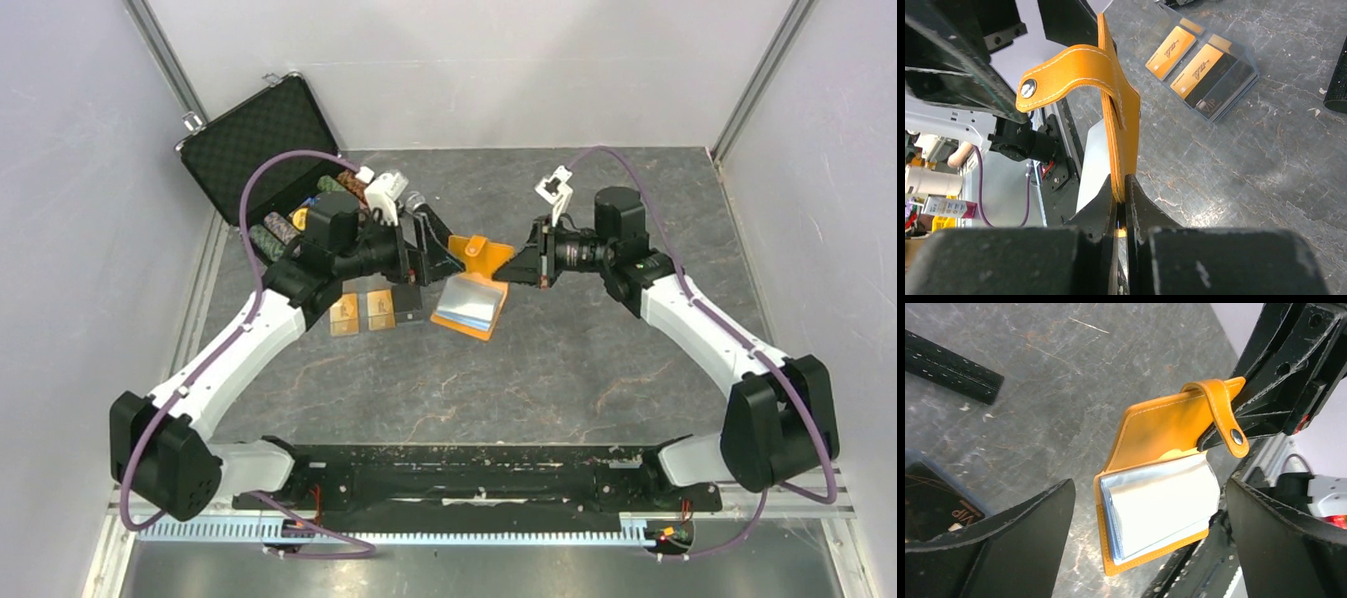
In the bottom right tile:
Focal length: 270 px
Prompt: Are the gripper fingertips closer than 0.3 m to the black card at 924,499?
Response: Yes.

